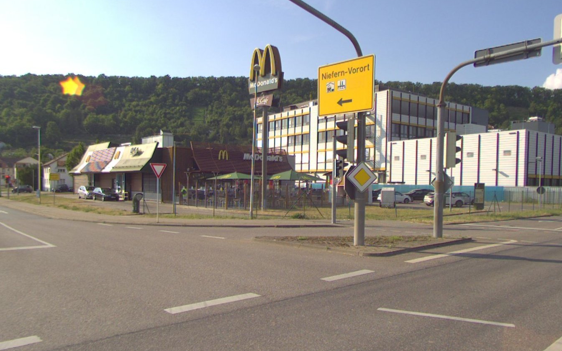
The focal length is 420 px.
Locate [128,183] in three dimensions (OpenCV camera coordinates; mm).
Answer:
(-17380, 875, 46025)

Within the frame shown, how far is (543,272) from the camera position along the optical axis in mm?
8263

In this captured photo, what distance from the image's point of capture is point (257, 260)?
9124mm

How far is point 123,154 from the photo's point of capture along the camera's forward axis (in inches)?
1769

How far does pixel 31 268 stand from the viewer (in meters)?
7.80

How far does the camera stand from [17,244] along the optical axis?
11628 mm

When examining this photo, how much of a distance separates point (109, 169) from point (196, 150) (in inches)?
469

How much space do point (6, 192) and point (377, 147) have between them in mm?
60235

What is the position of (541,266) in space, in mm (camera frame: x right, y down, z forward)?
(5324, 1816, 8931)

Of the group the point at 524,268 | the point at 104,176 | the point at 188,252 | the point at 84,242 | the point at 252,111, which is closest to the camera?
the point at 524,268

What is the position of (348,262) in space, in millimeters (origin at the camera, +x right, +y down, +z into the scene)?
(1440, 1814, 9035)

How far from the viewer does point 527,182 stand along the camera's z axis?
56.5 m

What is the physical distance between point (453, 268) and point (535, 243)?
6.29 metres

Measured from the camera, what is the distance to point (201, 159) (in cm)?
4003

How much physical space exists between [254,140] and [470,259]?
14513 mm

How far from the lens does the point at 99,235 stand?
14690mm

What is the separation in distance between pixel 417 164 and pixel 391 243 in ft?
199

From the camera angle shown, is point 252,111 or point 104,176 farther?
point 104,176

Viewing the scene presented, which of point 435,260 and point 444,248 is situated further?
point 444,248

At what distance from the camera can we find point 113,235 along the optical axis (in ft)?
48.9

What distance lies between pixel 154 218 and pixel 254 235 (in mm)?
9433

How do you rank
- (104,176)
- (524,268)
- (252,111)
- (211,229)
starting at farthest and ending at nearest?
(104,176)
(252,111)
(211,229)
(524,268)

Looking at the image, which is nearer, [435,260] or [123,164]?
[435,260]
